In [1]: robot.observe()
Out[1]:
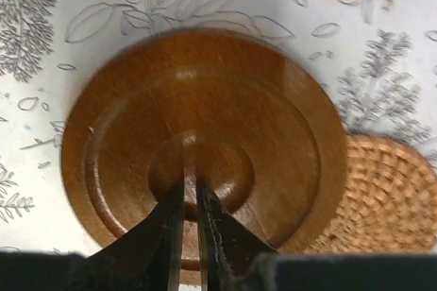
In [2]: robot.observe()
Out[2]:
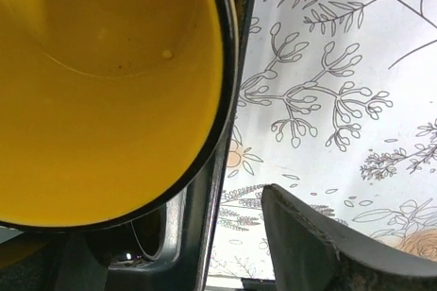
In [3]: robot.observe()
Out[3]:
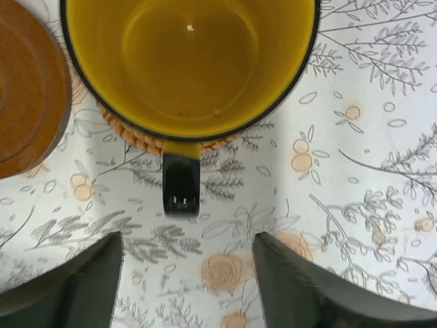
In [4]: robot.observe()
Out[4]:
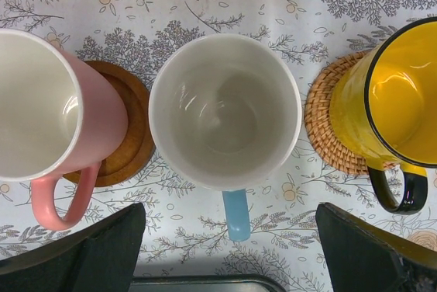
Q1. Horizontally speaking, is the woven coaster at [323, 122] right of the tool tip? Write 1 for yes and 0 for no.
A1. 1

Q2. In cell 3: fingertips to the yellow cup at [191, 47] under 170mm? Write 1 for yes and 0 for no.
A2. 1

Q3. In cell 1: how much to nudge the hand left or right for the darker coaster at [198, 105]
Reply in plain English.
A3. 3mm to the right, approximately.

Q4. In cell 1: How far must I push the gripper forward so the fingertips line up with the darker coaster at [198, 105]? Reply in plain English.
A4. Roughly 12mm.

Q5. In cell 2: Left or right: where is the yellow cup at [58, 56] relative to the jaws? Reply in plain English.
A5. Left, no doubt.

